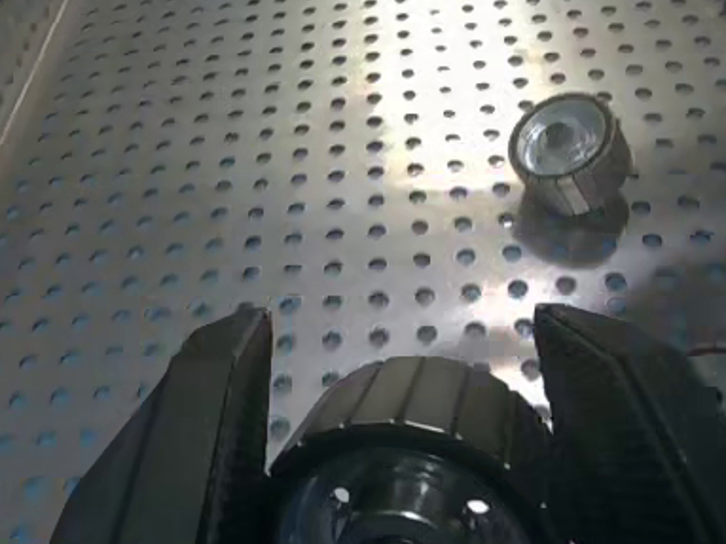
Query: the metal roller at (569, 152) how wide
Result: 3.3cm
